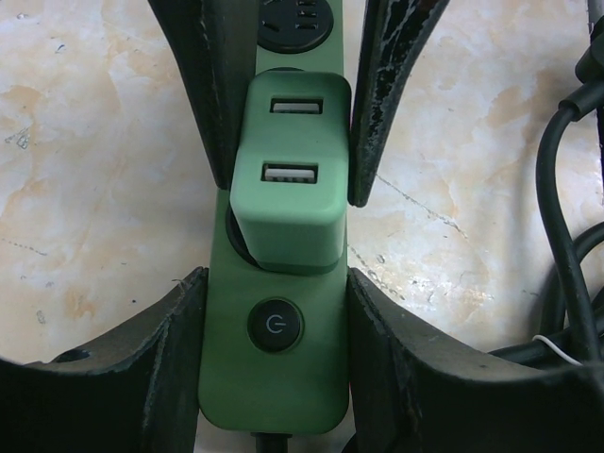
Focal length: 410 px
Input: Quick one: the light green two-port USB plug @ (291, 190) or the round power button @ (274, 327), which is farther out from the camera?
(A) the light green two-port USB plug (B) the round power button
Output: (B)
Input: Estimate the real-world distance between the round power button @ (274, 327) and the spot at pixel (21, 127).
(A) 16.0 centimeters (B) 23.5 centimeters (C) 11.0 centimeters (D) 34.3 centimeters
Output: (A)
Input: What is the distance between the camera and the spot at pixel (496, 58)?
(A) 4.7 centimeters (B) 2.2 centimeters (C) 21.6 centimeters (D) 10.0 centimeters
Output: (C)
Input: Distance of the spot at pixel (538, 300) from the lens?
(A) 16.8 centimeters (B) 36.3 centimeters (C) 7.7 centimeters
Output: (A)
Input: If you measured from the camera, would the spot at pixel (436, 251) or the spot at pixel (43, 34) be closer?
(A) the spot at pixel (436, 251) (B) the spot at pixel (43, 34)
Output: (A)
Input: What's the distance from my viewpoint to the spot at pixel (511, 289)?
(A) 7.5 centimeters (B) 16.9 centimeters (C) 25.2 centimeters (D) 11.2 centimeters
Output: (B)
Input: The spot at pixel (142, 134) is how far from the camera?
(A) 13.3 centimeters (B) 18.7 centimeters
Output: (B)
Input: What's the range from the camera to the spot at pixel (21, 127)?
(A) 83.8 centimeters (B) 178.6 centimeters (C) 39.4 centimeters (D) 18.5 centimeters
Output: (D)
